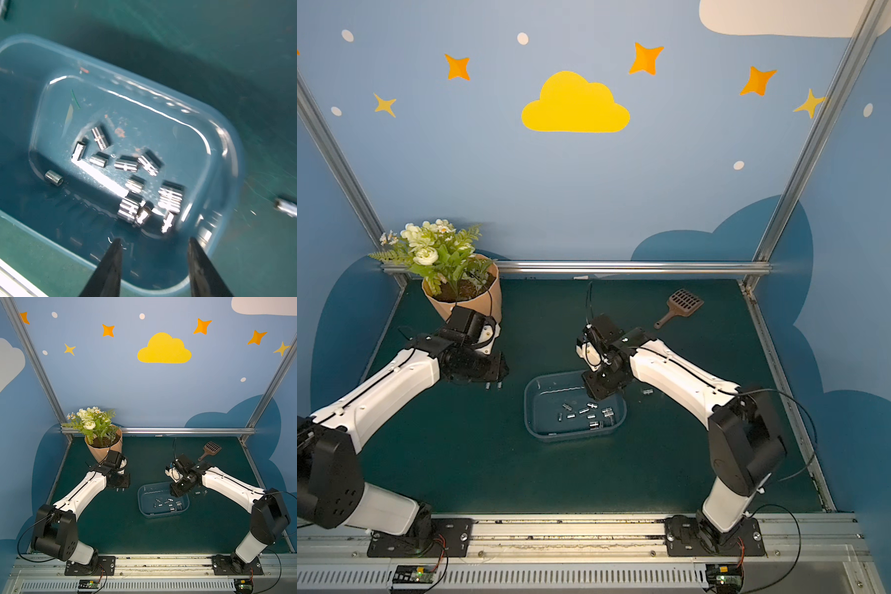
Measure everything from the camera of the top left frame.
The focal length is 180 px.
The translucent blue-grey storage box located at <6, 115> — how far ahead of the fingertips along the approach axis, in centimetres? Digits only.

12.3

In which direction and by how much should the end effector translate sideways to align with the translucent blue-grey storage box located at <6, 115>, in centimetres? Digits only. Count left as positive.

15.9

